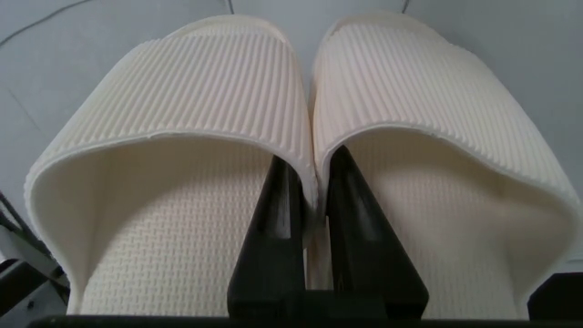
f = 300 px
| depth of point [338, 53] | 5.3 in |
